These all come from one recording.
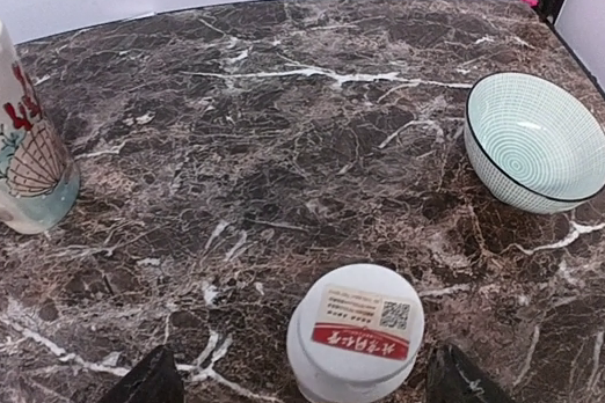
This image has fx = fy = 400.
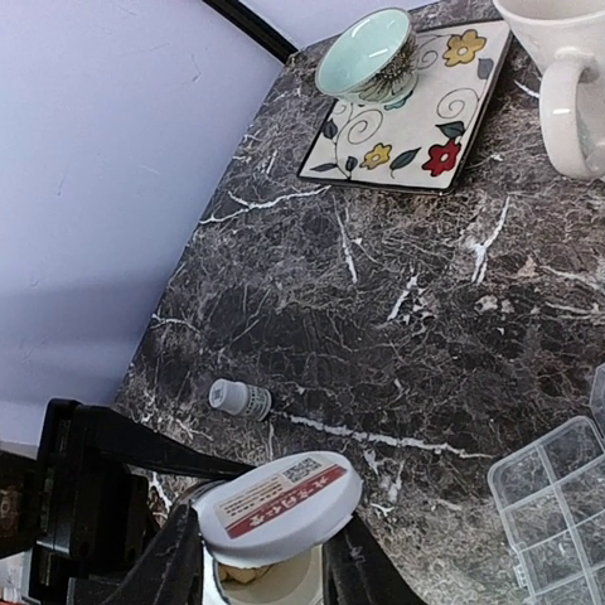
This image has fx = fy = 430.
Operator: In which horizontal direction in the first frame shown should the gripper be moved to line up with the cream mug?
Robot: left
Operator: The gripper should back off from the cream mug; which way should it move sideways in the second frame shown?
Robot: left
